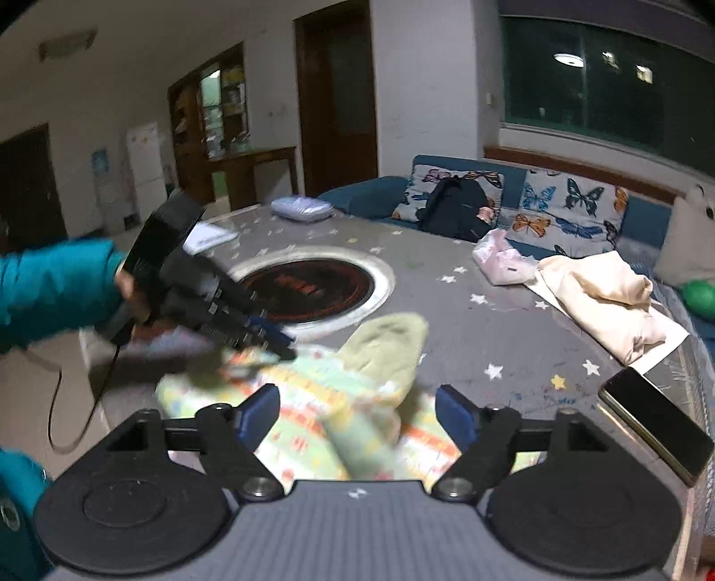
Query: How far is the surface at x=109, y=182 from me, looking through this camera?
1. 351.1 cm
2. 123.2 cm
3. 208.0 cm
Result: 1.
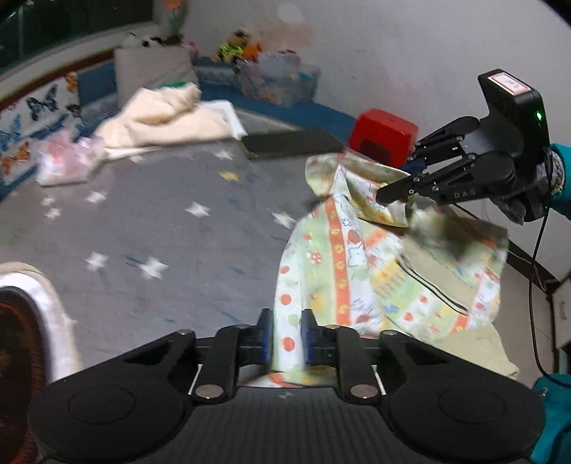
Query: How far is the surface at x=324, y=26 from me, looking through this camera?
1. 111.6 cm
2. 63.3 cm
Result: 1.
